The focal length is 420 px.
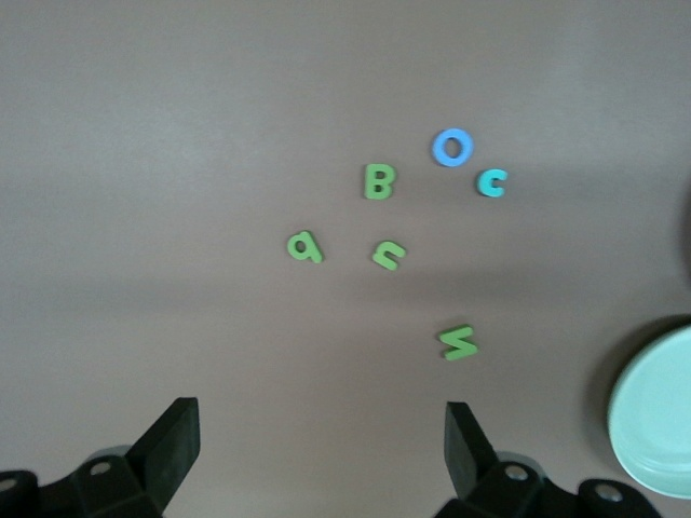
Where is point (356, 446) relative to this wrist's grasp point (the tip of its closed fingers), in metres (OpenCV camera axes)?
(0.019, 0.134, 0.283)

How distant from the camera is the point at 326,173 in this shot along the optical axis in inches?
14.95

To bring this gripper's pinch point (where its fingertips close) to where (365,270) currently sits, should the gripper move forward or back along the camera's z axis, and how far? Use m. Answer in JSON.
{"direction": "forward", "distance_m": 0.237}

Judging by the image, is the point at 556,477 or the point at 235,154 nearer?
the point at 235,154

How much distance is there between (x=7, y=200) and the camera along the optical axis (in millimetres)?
384

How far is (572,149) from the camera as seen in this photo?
14.78 inches

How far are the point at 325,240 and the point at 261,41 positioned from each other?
0.589 ft

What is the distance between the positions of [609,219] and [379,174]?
221 mm

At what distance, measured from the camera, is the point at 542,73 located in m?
0.36

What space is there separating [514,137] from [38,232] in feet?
1.48

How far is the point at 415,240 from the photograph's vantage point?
15.53 inches

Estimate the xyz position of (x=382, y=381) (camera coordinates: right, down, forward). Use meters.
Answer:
(0.035, 0.121, 0.429)

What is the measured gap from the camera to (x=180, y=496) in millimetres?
463

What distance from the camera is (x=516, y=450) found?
1.475 feet

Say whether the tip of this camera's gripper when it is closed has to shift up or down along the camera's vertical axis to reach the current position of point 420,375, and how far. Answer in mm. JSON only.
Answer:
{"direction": "down", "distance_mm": 52}

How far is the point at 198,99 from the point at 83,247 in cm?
17.9

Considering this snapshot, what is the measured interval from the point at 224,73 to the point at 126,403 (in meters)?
0.34

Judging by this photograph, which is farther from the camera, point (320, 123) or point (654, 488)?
point (654, 488)

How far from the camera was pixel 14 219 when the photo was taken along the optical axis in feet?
1.27

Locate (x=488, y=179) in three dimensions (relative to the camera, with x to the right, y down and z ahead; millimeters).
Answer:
(125, -75, 374)

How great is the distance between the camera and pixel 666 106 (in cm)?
36.7

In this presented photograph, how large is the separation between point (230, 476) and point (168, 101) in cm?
38.8

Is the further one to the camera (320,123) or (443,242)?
(443,242)

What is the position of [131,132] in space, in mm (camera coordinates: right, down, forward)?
(-194, -117, 370)

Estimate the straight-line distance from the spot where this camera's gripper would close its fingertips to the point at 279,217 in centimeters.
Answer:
25.4
